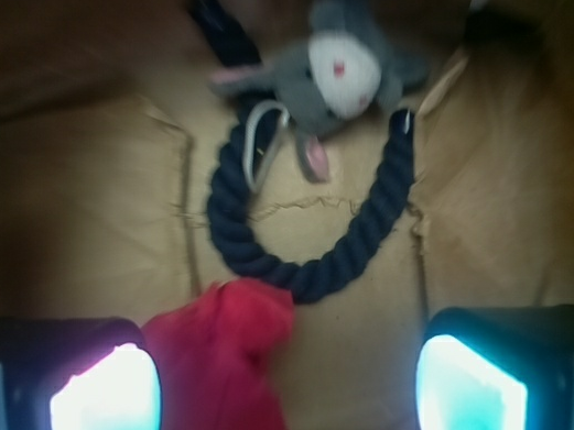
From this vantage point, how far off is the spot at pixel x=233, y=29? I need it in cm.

about 14.9 cm

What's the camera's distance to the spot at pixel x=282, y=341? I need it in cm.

about 12.1 cm

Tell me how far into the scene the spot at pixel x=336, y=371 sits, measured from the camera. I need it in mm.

about 167 mm

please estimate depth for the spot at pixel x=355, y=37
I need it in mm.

about 133 mm

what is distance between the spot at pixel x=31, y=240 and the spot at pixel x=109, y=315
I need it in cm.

about 4.9 cm

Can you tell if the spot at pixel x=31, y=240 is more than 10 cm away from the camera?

yes

